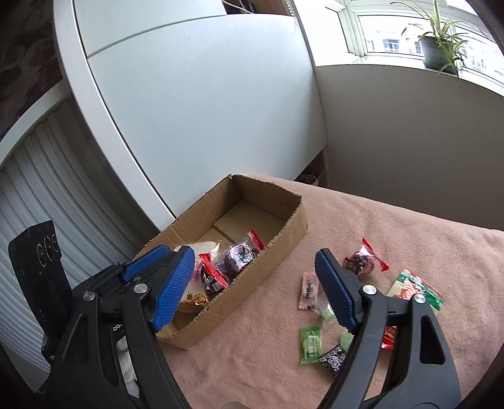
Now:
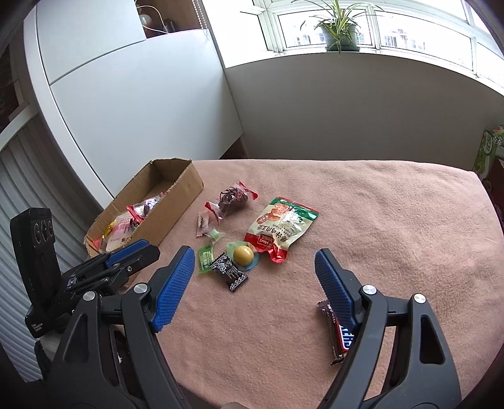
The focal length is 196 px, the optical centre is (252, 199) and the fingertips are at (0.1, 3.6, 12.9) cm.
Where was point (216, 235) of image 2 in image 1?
[331, 316]
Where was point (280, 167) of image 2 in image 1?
[405, 222]
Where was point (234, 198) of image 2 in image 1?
[363, 270]
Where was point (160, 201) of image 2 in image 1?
[258, 257]
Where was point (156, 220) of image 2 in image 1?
[246, 282]
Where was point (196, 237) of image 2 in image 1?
[297, 308]
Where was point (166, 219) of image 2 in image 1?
[257, 276]
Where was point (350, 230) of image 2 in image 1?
[464, 322]
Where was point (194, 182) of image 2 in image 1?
[299, 226]
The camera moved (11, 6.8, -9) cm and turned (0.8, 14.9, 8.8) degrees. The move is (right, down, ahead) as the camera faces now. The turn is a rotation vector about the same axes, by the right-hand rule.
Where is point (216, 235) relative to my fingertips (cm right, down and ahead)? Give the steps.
In image 1: (331, 316)
Lens distortion: too large to triangulate
Depth ≈ 28.1 cm
Right of the camera = (x - centre x) × depth / focal length = (216 - 252) × 28.1 / 196 = -5.2 cm
Down from the camera = (y - centre y) × depth / focal length = (235 - 199) × 28.1 / 196 = 5.2 cm
Offset = (right, down, depth) - fingertips = (-5.2, 5.2, 28.1) - (0.1, 3.6, 12.9) = (-5.3, 1.6, 15.2) cm
Between the fingers? no
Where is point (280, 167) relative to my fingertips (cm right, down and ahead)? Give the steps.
In image 1: (405, 222)
Lens distortion: too large to triangulate
Depth ≈ 36.3 cm
Right of the camera ≈ 5.3 cm
Down from the camera ≈ -6.1 cm
Offset = (right, down, depth) - fingertips = (5.3, -6.1, 36.3) - (0.1, 3.6, 12.9) = (5.2, -9.7, 23.4) cm
Between the fingers? no
